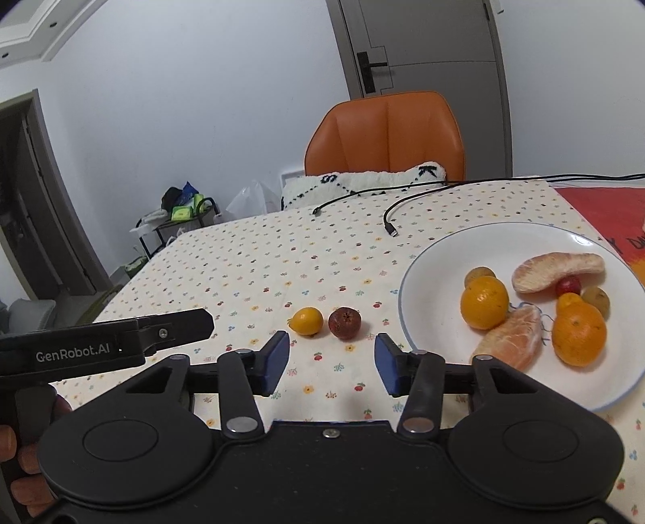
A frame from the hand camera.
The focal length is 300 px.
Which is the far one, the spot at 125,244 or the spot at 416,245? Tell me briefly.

Probably the spot at 125,244.

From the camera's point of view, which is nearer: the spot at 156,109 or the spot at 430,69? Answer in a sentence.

The spot at 430,69 is nearer.

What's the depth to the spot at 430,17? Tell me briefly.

About 1.12 metres.

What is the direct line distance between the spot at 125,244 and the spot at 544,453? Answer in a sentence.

I get 2.90 metres.

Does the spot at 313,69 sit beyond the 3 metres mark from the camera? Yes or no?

no

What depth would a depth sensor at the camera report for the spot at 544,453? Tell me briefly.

Looks like 0.04 metres.

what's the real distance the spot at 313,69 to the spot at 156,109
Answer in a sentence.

My estimate is 1.09 metres.

